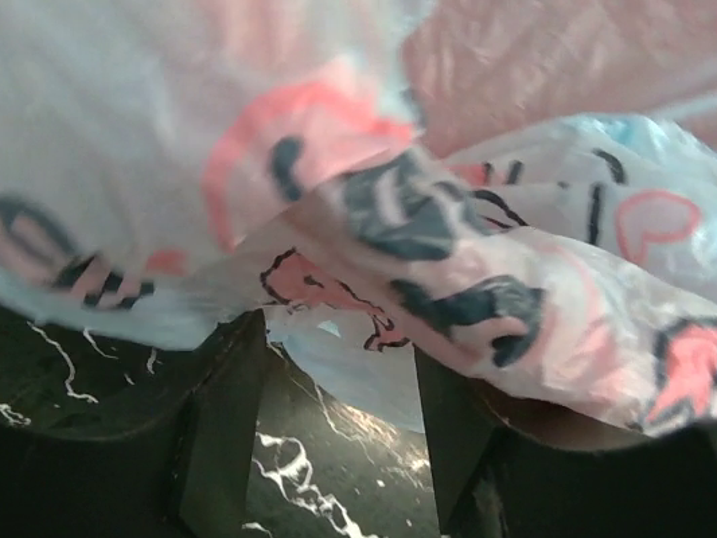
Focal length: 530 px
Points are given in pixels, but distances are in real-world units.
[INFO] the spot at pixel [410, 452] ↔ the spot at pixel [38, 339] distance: 0.217 m
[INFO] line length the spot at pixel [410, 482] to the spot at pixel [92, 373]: 0.192 m
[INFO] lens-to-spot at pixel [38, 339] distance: 0.260 m
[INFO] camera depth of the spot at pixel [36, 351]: 0.259 m
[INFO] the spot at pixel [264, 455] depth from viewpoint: 0.291 m
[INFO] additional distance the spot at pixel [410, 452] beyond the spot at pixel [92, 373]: 0.057 m
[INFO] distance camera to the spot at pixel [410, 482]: 0.320 m
